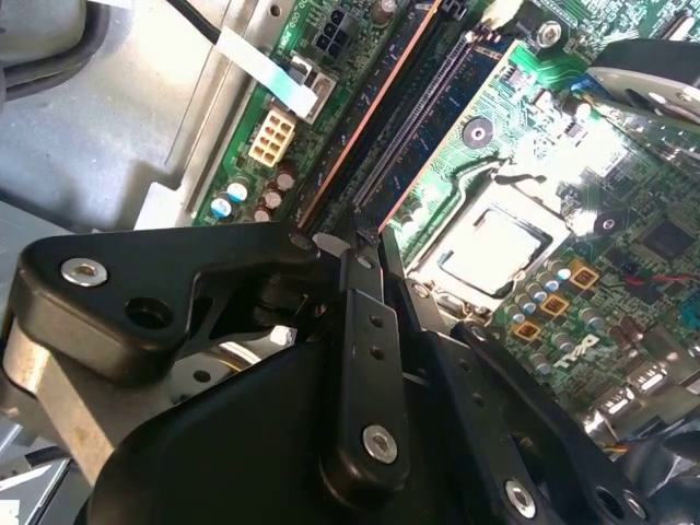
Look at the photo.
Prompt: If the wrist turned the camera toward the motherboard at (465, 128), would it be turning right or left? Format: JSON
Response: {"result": "right"}

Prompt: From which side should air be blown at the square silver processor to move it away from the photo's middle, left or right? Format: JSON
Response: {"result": "left"}

